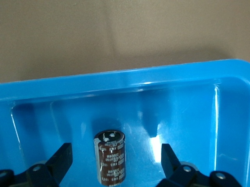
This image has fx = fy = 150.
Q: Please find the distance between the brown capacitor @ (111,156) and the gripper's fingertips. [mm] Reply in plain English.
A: The gap is 31mm.
